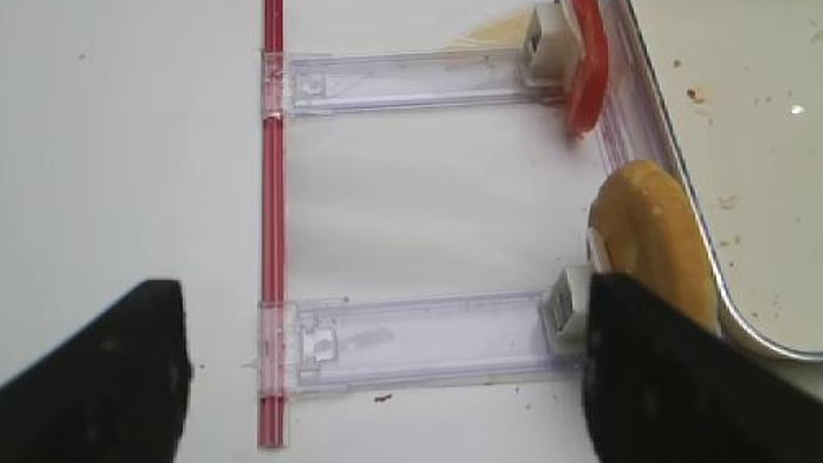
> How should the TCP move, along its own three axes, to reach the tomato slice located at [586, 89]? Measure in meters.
Right 0.091 m, then down 0.033 m, then forward 0.231 m
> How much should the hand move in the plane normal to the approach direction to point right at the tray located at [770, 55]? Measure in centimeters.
Right 20.3 cm, then down 3.6 cm
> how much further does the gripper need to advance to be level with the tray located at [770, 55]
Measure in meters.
0.297 m
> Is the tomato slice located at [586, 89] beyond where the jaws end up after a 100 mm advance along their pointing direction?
Yes
